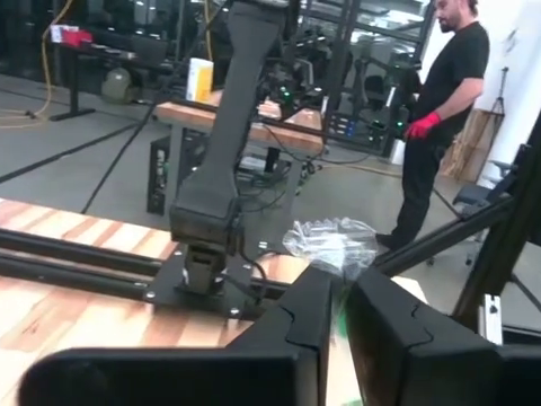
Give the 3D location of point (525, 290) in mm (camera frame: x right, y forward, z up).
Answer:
(1801, 2389, -617)

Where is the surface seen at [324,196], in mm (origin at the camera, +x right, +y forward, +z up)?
(503, 3361, 57)

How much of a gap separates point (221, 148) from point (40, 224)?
1.200 ft

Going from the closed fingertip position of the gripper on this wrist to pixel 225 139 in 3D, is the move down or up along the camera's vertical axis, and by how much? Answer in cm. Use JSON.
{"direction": "up", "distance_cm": 9.8}

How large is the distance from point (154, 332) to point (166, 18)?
169.79 inches

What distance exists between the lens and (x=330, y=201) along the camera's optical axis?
326.7 cm

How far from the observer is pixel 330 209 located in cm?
309.7

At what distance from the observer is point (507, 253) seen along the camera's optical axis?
415 millimetres

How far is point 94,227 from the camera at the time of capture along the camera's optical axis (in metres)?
0.64

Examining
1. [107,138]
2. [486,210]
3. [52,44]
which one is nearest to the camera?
[486,210]

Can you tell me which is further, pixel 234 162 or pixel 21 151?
pixel 21 151

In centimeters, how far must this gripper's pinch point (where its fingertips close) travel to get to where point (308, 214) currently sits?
282.1

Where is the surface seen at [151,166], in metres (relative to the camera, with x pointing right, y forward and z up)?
(-0.747, 2.402, 0.233)

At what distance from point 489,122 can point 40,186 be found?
15.901 feet

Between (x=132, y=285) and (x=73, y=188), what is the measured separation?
96.49 inches

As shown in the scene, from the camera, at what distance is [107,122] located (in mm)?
4306

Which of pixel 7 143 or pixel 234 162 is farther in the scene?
pixel 7 143

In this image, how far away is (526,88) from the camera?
12.570 feet

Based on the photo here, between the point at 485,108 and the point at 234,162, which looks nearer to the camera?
the point at 234,162

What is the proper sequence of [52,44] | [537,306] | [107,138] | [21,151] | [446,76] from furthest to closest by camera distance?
[52,44] > [107,138] > [21,151] > [537,306] > [446,76]

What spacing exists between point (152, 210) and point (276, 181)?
0.94 metres

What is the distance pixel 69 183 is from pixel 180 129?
4.656ft

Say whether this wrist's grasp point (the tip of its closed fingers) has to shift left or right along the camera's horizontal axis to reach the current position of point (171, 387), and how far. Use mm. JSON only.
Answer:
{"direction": "left", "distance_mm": 30}

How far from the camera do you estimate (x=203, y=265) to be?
475 millimetres

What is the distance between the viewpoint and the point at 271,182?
2838 millimetres

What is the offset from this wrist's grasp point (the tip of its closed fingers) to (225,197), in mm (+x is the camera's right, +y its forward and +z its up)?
(-73, 339, 26)

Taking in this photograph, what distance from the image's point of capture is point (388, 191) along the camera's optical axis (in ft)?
12.73
